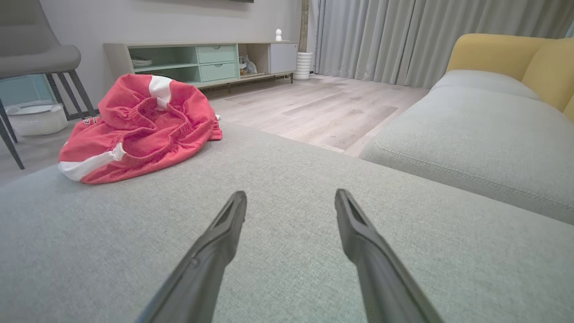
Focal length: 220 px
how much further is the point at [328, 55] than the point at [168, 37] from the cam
about 1.71 metres
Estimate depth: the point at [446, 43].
about 2.71 metres
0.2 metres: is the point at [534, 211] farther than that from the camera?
yep
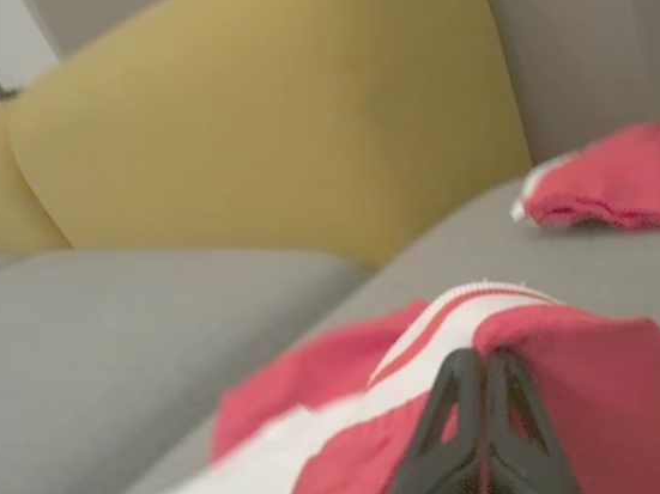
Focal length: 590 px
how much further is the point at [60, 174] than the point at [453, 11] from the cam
about 0.64 metres
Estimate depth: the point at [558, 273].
about 0.37 metres
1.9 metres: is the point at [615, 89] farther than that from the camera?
nope
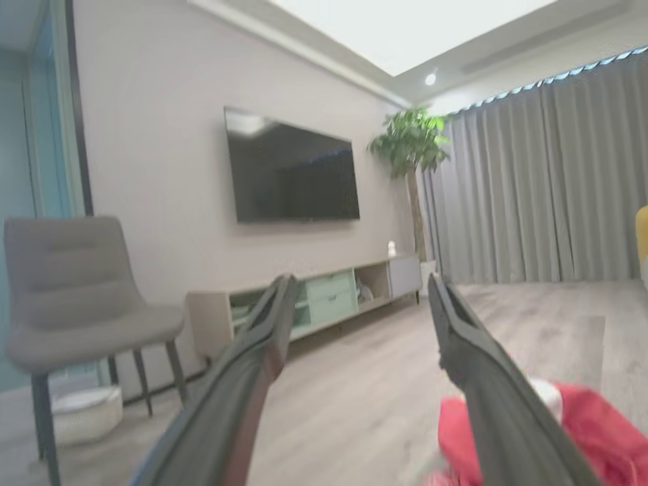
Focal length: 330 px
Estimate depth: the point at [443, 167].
about 3.97 metres
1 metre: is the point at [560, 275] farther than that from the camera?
yep
